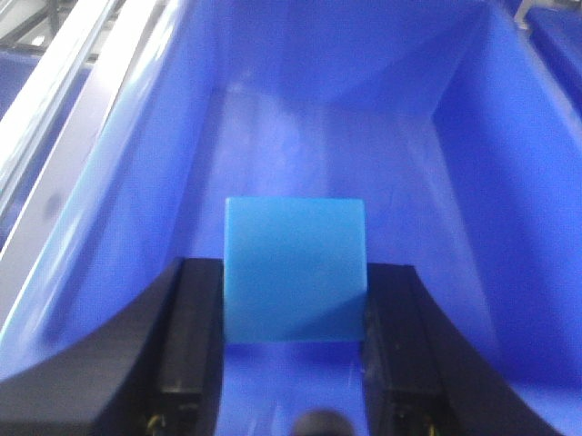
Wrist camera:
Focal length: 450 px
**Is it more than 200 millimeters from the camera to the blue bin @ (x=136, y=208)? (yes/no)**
yes

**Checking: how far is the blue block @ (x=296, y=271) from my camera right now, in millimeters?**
106 millimeters

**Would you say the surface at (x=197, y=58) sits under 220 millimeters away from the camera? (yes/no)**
no

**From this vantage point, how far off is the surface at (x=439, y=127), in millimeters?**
591 millimeters

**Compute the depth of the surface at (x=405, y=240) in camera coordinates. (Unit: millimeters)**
467 millimeters

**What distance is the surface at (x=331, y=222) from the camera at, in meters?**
0.107 meters

